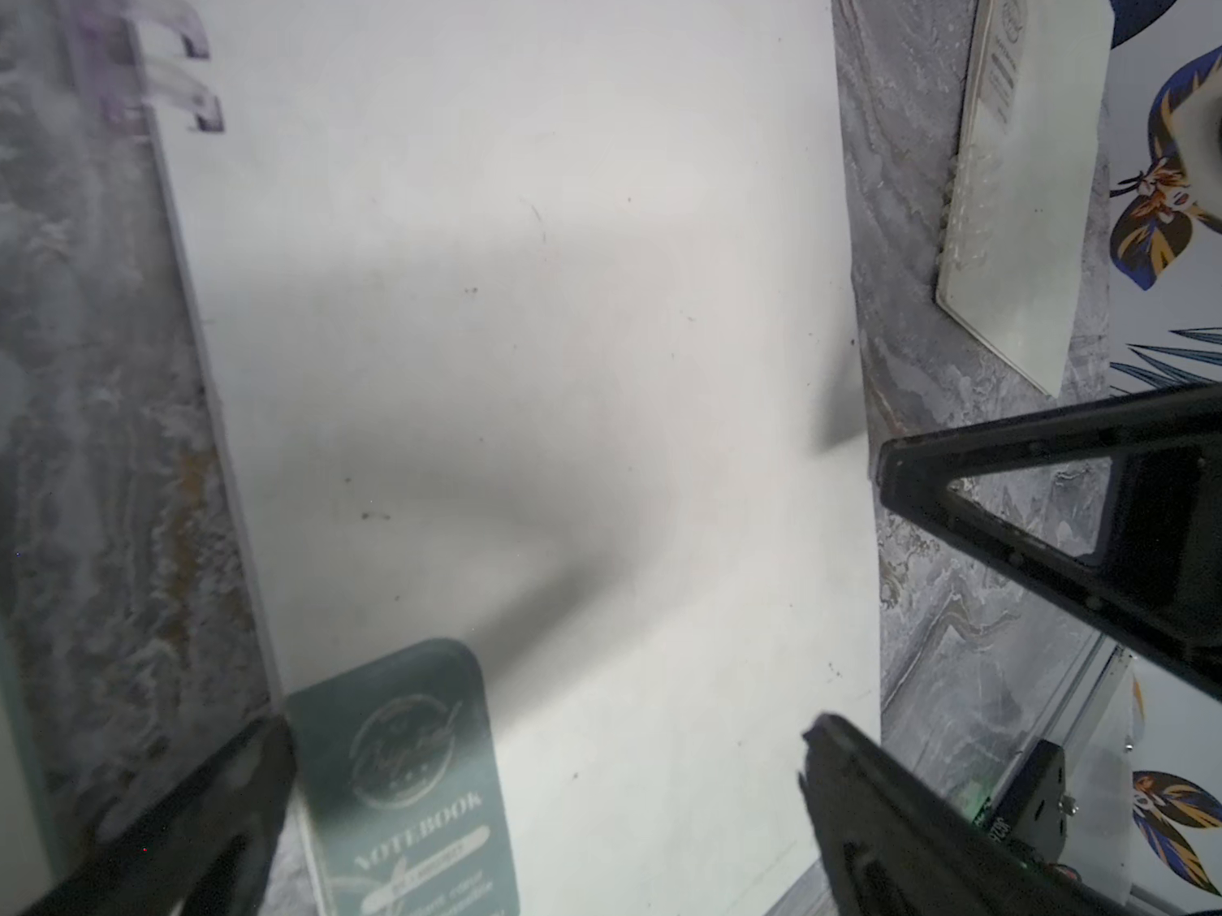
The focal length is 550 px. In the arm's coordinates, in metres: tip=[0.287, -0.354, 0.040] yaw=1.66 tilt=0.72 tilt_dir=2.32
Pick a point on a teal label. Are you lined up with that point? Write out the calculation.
Teal label: at (392, 728)
Spot straight below the gripper: (480, 683)
Offset right in the image ≈ -0.019 m
Offset up in the image ≈ -0.003 m
Image right, in the arm's axes = (cos(yaw), sin(yaw)) = (cos(1.66), sin(1.66)) = (-0.089, 0.996)
Image up, in the arm's axes = (-sin(yaw), cos(yaw)) = (-0.996, -0.089)
Move = offset right × image right + offset up × image up = -0.019 × (-0.089, 0.996) + (-0.003) × (-0.996, -0.089) = (0.005, -0.019) m
New position = tip + move = (0.287, -0.354) + (0.005, -0.019) = (0.292, -0.373) m
Distance to move = √(0.005² + (-0.019)²) = 0.01965 m
Lined up (within 0.02 m)? 0.01965 < 0.02, so yes
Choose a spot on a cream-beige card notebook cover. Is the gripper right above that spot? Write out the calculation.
Cream-beige card notebook cover: at (1009, 281)
Spot straight below the gripper: (480, 683)
Offset right in the image ≈ 0.269 m
Offset up in the image ≈ 0.109 m
Image right, in the arm's axes = (cos(yaw), sin(yaw)) = (cos(1.66), sin(1.66)) = (-0.089, 0.996)
Image up, in the arm's axes = (-sin(yaw), cos(yaw)) = (-0.996, -0.089)
Move = offset right × image right + offset up × image up = 0.269 × (-0.089, 0.996) + 0.109 × (-0.996, -0.089) = (-0.133, 0.258) m
New position = tip + move = (0.287, -0.354) + (-0.133, 0.258) = (0.154, -0.096) m
Distance to move = √((-0.133)² + 0.258²) = 0.290 m
Lined up (within 0.02 m)? 0.290 ≥ 0.02, so no
